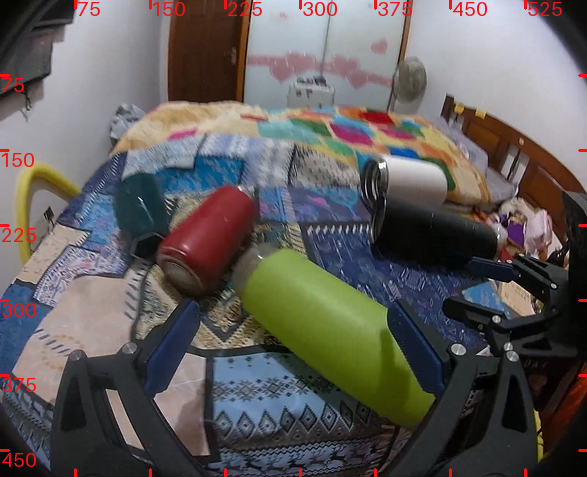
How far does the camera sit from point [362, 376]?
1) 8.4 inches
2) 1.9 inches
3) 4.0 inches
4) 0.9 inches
3

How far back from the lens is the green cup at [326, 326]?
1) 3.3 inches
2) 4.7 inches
2

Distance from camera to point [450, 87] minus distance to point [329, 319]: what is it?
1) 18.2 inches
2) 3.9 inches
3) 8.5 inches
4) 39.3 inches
4

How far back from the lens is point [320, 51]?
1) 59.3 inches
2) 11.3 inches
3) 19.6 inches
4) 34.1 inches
1

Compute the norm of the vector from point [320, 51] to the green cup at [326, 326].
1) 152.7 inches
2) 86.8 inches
2

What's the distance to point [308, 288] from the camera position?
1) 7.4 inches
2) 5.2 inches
2

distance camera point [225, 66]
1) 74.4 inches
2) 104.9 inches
1

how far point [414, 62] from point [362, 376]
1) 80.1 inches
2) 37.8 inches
1

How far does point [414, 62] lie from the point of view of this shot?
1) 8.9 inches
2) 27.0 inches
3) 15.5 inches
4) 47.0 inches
4

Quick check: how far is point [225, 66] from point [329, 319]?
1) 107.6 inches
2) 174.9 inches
1

